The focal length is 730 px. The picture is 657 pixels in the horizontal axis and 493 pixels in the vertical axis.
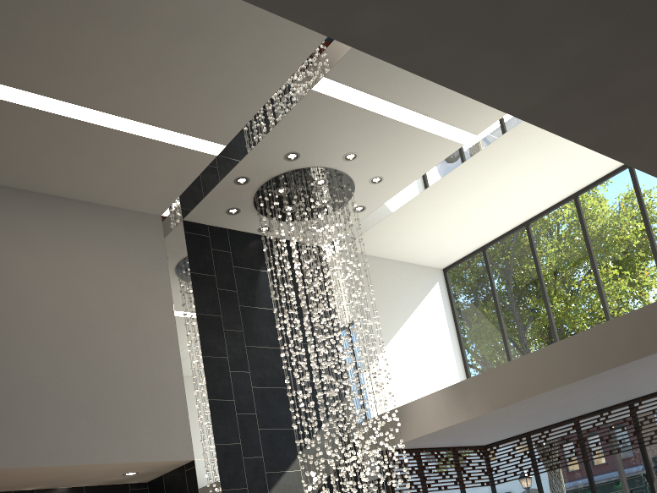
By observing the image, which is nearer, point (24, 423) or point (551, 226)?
point (24, 423)

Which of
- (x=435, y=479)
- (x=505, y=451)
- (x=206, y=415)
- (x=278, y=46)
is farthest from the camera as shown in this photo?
(x=505, y=451)

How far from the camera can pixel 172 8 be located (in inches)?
260

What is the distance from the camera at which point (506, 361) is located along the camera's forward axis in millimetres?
11377

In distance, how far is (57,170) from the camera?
829cm

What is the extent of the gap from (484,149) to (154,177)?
3.99 meters

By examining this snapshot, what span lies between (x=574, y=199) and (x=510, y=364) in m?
3.47

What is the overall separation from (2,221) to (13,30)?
240 centimetres

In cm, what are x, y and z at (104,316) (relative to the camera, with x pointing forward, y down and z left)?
(836, 79, 254)

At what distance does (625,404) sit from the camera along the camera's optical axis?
9685 millimetres

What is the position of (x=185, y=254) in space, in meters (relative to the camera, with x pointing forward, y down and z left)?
(9.48, 0.11, 1.81)

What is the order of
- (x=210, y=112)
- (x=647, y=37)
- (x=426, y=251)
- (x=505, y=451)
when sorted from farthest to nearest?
(x=426, y=251), (x=505, y=451), (x=210, y=112), (x=647, y=37)

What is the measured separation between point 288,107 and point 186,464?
13.5 feet

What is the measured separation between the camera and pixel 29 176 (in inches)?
327

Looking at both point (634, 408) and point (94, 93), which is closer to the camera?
point (94, 93)

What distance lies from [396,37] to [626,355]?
5999mm

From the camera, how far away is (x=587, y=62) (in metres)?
2.72

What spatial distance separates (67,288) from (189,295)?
1533 millimetres

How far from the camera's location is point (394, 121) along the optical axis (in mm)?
8585

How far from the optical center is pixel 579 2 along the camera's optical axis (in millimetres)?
2444

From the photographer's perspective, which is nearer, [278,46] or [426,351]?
[278,46]

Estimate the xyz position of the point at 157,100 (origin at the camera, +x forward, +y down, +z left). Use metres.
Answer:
(7.57, -1.36, 1.64)

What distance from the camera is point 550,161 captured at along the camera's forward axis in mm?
10022
